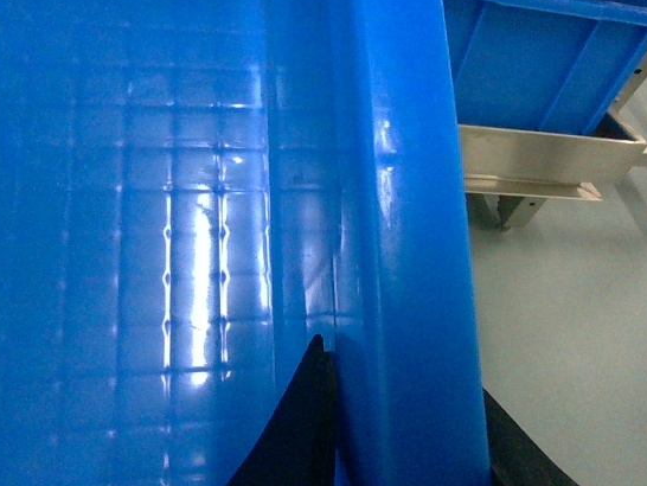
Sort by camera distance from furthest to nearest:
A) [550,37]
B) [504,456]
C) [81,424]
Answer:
1. [550,37]
2. [81,424]
3. [504,456]

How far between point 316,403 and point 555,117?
0.636 meters

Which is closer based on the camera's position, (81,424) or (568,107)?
(81,424)

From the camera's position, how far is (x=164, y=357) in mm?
196

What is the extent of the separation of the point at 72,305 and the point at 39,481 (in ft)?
0.225

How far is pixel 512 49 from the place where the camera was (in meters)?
0.530

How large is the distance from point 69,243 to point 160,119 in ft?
0.225

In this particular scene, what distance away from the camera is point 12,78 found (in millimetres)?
226

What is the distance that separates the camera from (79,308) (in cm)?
20.1

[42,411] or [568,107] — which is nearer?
[42,411]

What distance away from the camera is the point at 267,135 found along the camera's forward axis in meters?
0.237

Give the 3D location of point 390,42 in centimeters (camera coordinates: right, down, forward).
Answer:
(1.0, -3.1, 7.3)

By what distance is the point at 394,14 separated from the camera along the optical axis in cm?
7.4

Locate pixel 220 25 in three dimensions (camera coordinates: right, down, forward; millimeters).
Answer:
(-51, -110, 239)

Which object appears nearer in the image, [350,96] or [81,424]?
[350,96]

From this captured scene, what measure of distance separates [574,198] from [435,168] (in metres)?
0.717

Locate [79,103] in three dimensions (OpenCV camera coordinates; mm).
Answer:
(-113, -65, 222)

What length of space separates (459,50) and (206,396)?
1.560ft

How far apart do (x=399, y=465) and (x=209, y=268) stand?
0.157m

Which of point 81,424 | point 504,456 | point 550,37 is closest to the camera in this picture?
point 504,456

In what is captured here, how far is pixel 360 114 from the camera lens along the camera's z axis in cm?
7.2

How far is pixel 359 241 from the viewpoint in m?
0.072

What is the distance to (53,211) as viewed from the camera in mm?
215
